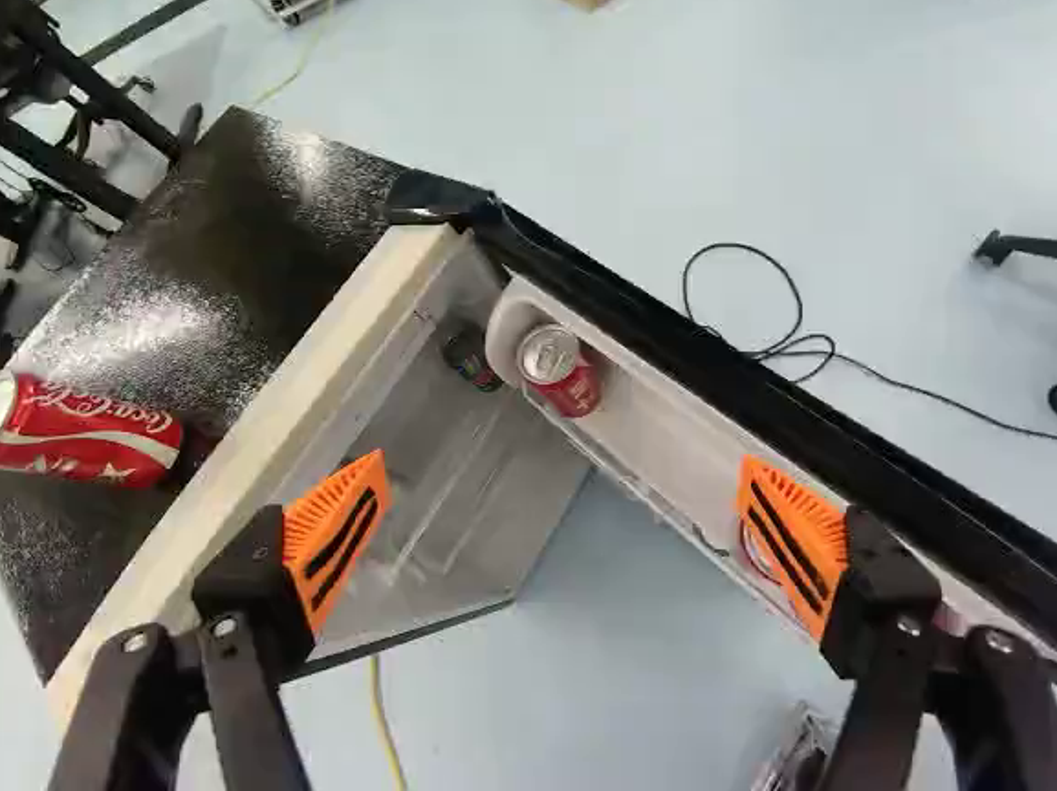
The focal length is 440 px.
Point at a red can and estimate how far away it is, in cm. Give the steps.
Pixel: (79, 431)
Edges: (65, 476), (76, 393)
Apparent size = √((76 − 65)² + (476 − 393)²) = 84 px
Physical size ≈ 5.7 cm
Depth = focal length × physical size / apparent size = 440 × 5.7 / 84 = 29.9 cm
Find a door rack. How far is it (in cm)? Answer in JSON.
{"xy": [645, 445], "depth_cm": 38.2}
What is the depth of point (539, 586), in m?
0.96
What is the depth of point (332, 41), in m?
2.15
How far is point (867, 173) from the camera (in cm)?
116.5
